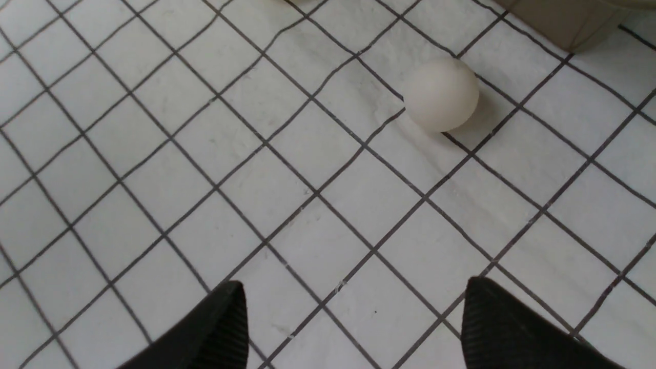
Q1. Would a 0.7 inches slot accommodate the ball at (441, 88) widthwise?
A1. No.

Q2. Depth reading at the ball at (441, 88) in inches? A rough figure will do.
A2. 9 inches.

